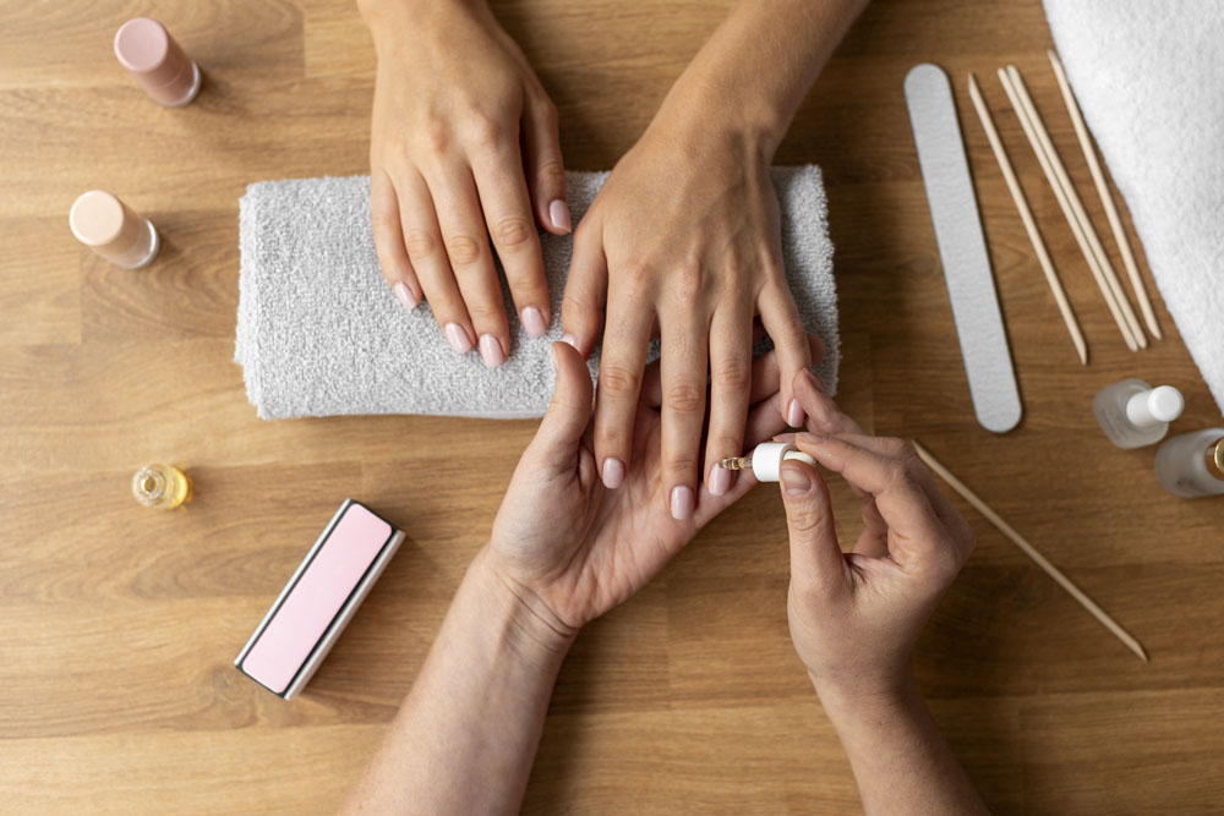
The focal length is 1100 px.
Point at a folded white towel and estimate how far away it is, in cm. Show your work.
Pixel: (405, 351)
Edges: (239, 322), (831, 283)
Span in pixels = √((831 − 239)² + (322 − 283)²) = 593 px
Actual span ≈ 25.9 cm
Depth = focal length × actual span ÷ span in pixels = 1100 × 25.9 ÷ 593 = 48.0 cm
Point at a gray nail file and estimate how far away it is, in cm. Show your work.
Pixel: (961, 247)
Edges: (924, 64), (1001, 431)
Span in pixels = √((1001 − 924)² + (431 − 64)²) = 375 px
Actual span ≈ 18.0 cm
Depth = focal length × actual span ÷ span in pixels = 1100 × 18.0 ÷ 375 = 52.8 cm
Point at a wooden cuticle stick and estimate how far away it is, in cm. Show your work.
Pixel: (1028, 220)
Edges: (970, 74), (1087, 362)
Span in pixels = √((1087 − 970)² + (362 − 74)²) = 311 px
Actual span ≈ 15.0 cm
Depth = focal length × actual span ÷ span in pixels = 1100 × 15.0 ÷ 311 = 53.1 cm
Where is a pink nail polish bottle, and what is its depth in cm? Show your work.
Pixel: (114, 230)
Edges: (74, 202), (154, 257)
Span in pixels = √((154 − 74)² + (257 − 202)²) = 97 px
Actual span ≈ 4.4 cm
Depth = focal length × actual span ÷ span in pixels = 1100 × 4.4 ÷ 97 = 49.9 cm
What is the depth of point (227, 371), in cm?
52.0
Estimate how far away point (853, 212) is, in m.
0.535
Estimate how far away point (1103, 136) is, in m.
0.528
